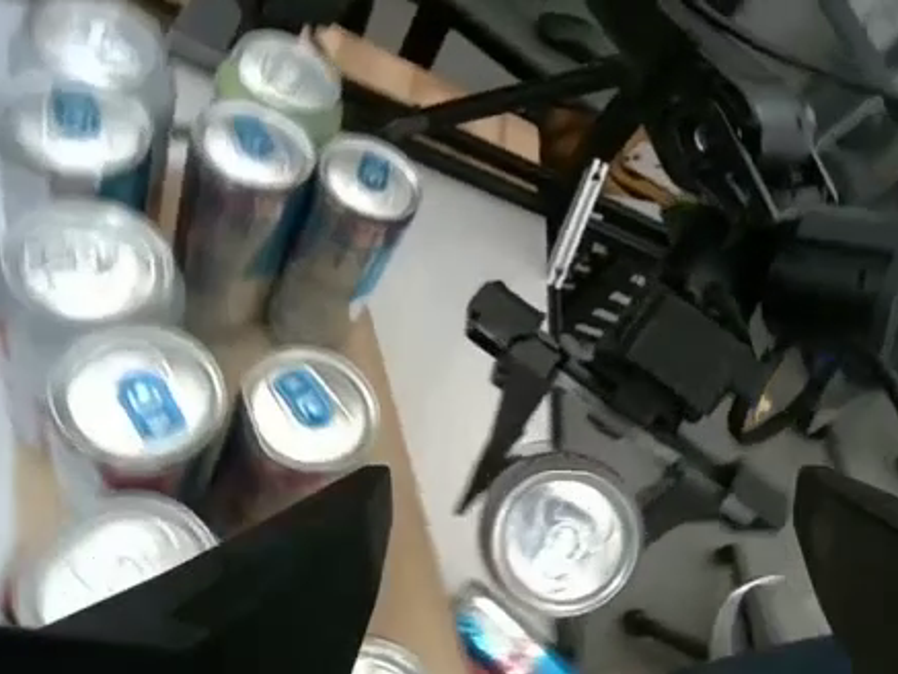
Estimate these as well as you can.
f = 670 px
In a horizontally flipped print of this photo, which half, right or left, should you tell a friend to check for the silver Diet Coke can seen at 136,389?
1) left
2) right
2)
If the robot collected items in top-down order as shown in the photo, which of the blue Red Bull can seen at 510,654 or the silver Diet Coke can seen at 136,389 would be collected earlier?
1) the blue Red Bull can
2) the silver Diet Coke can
2)
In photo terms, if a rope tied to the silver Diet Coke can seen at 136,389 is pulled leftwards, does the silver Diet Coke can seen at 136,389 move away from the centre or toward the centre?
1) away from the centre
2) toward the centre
1)
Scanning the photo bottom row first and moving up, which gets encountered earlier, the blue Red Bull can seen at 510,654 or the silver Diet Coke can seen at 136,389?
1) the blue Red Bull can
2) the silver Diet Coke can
1)
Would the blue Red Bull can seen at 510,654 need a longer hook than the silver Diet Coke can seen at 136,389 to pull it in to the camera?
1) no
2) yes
2)
